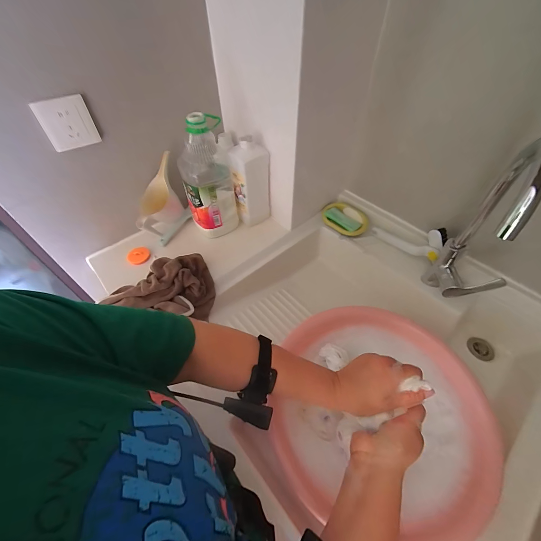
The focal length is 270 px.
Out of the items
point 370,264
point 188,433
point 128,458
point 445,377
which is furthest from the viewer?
point 370,264

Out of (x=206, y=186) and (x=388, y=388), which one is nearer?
(x=388, y=388)

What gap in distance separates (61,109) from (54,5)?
0.740 feet

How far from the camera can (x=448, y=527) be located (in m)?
0.364

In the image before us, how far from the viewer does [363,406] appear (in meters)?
0.364

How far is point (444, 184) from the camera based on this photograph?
25.64 inches

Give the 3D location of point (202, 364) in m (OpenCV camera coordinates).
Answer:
(-0.088, 0.122, 0.345)

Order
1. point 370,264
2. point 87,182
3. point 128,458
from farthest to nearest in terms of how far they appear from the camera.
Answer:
point 370,264, point 87,182, point 128,458

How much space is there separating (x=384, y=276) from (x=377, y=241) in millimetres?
96

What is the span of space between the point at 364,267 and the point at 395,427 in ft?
1.482

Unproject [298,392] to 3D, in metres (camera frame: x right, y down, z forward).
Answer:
(0.040, 0.176, 0.381)

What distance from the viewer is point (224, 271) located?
2.149 feet

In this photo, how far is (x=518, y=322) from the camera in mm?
602

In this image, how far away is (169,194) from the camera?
69.0cm

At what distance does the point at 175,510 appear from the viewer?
0.655 ft

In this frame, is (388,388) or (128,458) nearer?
(128,458)

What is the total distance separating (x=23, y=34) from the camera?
1.234 feet

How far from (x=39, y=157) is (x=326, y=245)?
0.672 m

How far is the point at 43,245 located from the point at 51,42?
0.414m

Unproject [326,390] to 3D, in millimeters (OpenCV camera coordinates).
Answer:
(80, 170, 376)

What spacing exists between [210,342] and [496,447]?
0.503 m

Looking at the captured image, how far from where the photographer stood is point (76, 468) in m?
0.173

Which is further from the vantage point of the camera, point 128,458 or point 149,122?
point 149,122
